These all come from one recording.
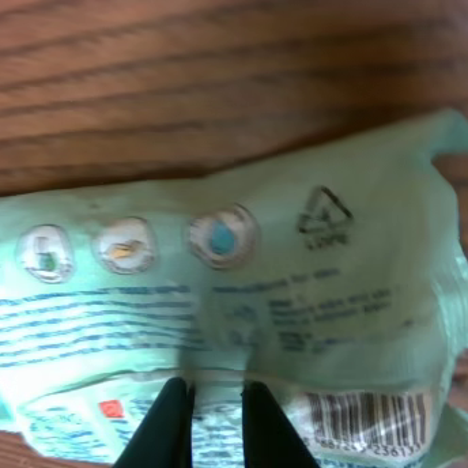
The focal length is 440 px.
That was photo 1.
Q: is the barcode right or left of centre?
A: right
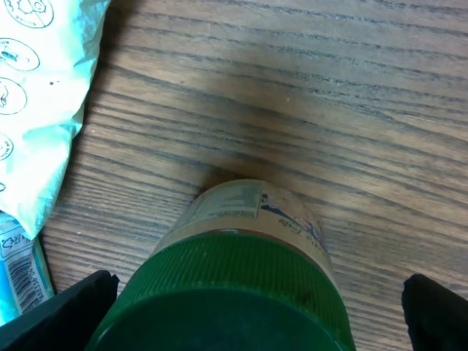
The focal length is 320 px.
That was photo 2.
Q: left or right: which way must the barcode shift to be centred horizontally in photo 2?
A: right
